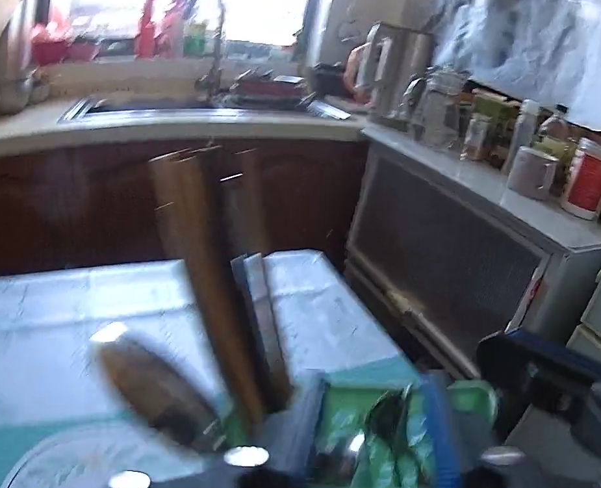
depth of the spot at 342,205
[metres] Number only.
1.080
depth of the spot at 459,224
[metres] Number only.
0.682
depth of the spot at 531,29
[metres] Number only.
0.820
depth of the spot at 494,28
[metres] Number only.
0.920
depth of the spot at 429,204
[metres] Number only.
0.756
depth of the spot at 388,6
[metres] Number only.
1.317
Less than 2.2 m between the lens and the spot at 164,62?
Yes.
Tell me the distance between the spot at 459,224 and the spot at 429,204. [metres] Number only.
0.092
